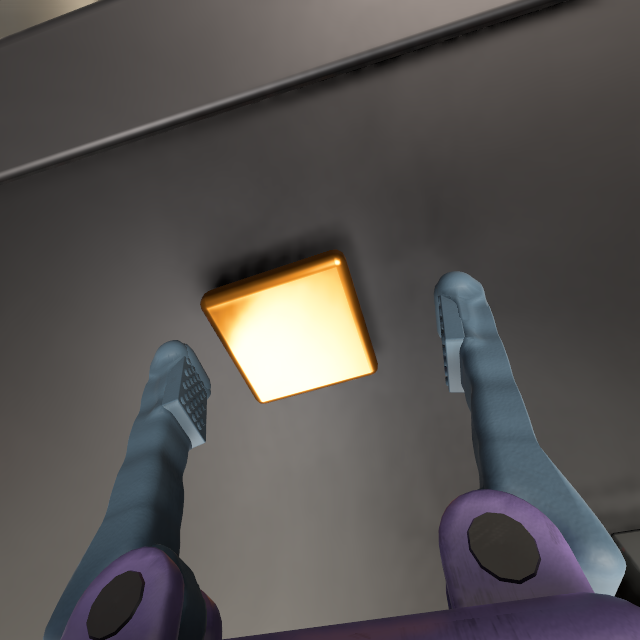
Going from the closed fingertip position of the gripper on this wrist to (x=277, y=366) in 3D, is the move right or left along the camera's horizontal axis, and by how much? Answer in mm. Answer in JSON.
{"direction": "left", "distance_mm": 19}

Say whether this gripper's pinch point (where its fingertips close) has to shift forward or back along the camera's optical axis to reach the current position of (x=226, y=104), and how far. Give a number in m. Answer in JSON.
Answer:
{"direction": "back", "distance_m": 0.028}

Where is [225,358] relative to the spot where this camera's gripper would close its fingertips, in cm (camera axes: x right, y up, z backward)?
(-4.9, -1.5, -3.8)

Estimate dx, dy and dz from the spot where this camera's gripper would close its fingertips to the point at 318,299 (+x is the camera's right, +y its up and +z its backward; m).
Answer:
(0.002, 0.016, -0.005)

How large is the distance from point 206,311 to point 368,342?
78 mm

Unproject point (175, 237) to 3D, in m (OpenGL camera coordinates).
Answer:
(-0.064, 0.036, -0.139)

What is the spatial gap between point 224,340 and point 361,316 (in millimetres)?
66

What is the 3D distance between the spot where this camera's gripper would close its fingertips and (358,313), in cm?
2.5

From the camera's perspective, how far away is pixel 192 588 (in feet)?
0.21

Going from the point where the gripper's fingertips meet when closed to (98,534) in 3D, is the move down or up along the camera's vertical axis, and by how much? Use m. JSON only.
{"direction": "down", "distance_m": 0.040}

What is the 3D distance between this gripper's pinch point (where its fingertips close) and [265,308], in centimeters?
2.6

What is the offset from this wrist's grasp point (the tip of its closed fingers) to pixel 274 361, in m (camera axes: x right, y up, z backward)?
(-0.020, -0.014, -0.022)

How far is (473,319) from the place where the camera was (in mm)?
99

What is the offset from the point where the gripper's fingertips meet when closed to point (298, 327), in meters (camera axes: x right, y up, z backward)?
(-0.007, 0.003, -0.012)

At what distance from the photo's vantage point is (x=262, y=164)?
126 millimetres

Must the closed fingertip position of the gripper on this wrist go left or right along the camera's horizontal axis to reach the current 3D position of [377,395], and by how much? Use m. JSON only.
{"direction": "right", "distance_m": 0.037}

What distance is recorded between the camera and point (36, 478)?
0.22 meters

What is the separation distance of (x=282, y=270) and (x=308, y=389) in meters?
0.07

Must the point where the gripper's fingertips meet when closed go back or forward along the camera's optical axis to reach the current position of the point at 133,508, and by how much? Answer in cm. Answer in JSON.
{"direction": "back", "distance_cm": 6.3}

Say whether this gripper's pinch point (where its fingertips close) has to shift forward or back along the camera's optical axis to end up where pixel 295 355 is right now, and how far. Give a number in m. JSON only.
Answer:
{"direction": "forward", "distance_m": 0.021}
